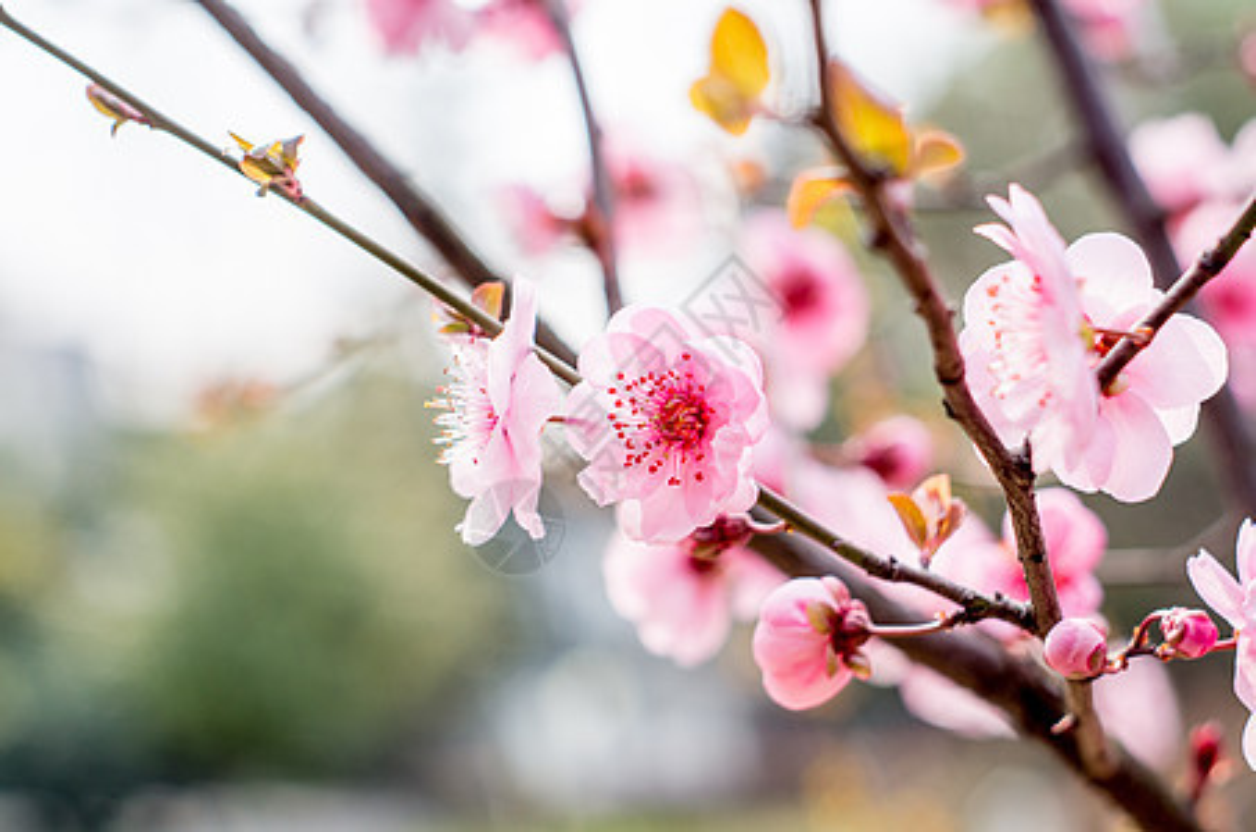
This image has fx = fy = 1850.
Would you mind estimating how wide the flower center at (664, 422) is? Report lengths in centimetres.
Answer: About 1.2 cm.
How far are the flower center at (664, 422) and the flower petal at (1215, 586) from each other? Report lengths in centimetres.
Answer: About 5.5 cm.
